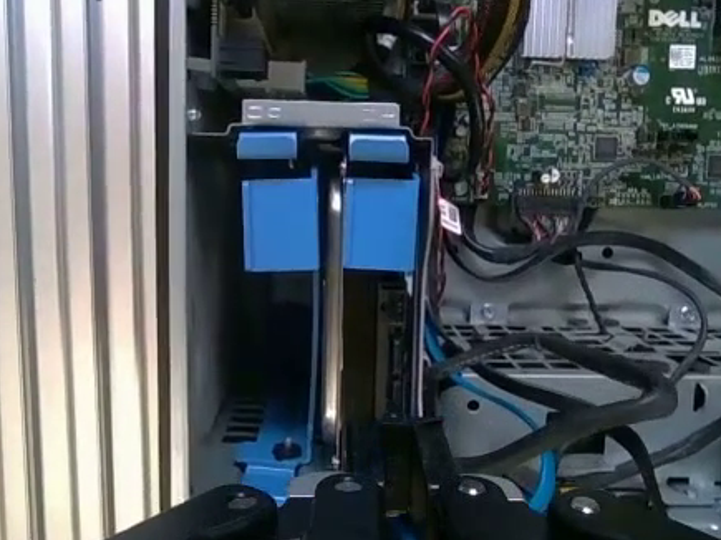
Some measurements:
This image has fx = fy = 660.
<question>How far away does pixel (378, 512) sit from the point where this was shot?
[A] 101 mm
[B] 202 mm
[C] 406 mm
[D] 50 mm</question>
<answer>[A]</answer>
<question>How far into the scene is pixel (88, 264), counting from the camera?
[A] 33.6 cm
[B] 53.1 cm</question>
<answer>[A]</answer>
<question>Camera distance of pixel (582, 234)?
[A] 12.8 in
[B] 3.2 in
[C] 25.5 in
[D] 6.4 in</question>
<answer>[A]</answer>
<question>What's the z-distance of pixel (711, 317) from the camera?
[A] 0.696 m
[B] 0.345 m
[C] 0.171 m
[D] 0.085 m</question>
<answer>[B]</answer>
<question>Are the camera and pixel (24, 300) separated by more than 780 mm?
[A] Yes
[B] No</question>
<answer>[B]</answer>
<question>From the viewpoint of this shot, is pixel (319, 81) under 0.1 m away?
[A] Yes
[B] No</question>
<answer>[B]</answer>
